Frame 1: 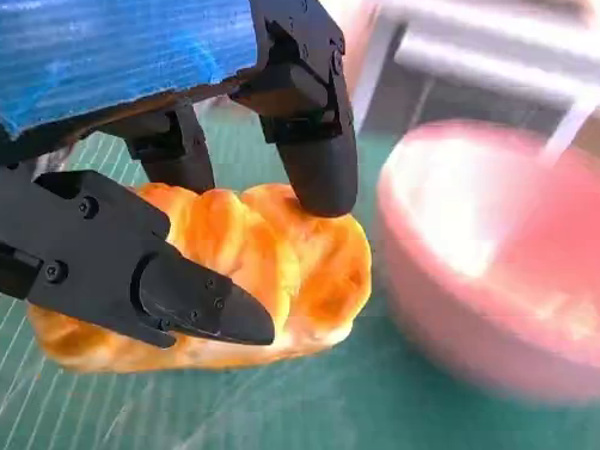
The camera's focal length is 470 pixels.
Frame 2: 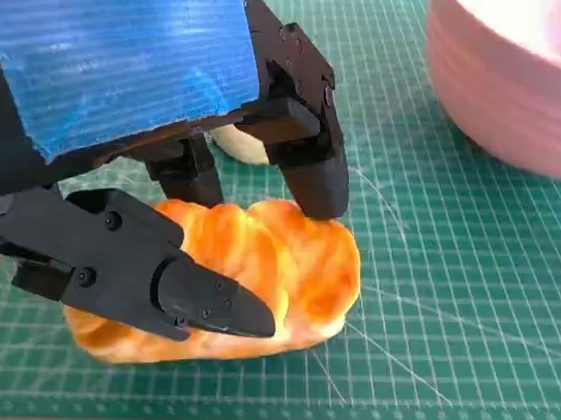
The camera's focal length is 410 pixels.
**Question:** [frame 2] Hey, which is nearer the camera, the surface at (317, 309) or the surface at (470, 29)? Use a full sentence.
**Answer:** The nearer to the camera, of the surface at (317, 309) and the surface at (470, 29), is the surface at (317, 309).

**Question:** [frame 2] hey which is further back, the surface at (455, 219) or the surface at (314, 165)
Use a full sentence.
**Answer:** Of the surface at (455, 219) and the surface at (314, 165), the more distant from the viewpoint is the surface at (455, 219).

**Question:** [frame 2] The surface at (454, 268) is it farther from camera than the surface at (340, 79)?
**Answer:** No

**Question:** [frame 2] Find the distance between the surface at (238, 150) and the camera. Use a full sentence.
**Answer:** The surface at (238, 150) lies at roughly 246 millimeters from the camera.

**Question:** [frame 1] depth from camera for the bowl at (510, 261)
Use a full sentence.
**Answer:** The bowl at (510, 261) has a depth from the camera of 363 millimeters.

